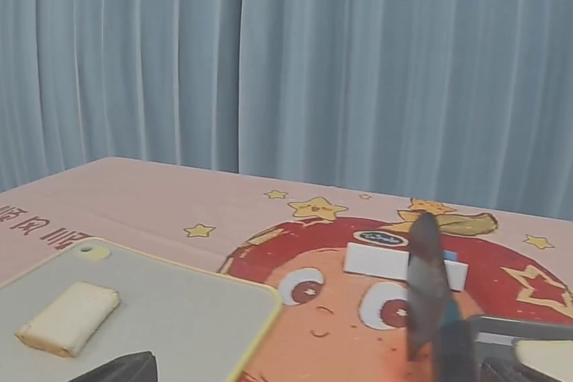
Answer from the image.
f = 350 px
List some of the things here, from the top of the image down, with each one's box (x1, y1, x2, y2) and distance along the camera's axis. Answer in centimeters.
white box: [344, 242, 468, 292]; 32.3 cm
bread slice: [15, 281, 120, 358]; 20.7 cm

